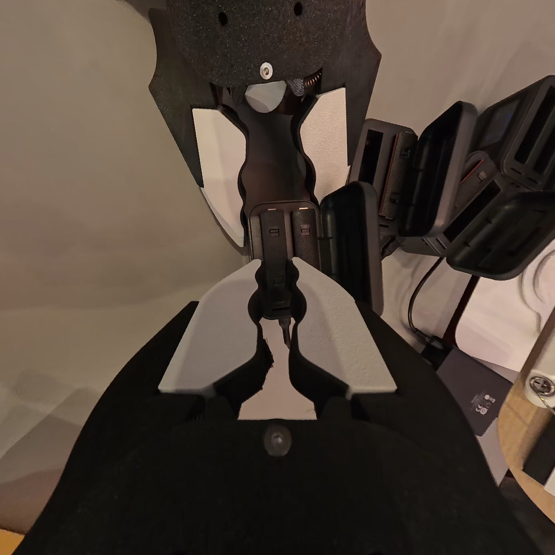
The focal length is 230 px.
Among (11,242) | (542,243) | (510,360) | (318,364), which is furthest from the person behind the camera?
(510,360)

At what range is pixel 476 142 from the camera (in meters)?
0.207

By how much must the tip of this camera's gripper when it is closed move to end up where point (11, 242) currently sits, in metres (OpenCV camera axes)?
(-0.216, -0.020, 0.045)

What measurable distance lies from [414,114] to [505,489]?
2.081 m

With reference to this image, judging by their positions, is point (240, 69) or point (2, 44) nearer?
point (240, 69)

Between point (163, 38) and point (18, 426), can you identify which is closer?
point (163, 38)

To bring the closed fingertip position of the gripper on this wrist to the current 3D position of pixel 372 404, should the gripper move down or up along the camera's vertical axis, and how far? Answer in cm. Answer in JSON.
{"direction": "down", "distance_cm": 4.2}

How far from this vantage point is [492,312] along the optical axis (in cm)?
25.4

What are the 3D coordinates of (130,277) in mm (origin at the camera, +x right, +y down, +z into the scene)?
(-130, 0, 206)

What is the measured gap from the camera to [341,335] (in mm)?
79

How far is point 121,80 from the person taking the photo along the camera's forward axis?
0.588ft

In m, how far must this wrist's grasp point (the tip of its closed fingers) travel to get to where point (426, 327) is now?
0.203

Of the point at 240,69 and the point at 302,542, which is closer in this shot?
the point at 302,542

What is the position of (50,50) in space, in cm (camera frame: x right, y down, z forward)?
(-16.7, -16.7, 17.1)

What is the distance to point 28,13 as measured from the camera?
0.166 meters

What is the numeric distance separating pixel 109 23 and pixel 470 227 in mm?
314

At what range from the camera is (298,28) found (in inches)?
3.81

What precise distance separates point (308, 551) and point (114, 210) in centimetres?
23.4

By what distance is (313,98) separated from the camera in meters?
0.119

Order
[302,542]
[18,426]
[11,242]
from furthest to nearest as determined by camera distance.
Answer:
1. [18,426]
2. [11,242]
3. [302,542]

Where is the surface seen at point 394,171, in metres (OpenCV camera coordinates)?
(0.082, -0.074, 0.163)

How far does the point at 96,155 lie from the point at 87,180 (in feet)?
0.069

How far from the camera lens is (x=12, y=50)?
0.552 ft

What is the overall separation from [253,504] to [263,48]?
150 millimetres

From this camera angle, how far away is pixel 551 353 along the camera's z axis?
0.469 ft

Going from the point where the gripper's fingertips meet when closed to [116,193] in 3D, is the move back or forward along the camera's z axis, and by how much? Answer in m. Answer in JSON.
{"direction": "forward", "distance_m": 0.049}

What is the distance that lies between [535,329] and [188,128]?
39.3 cm
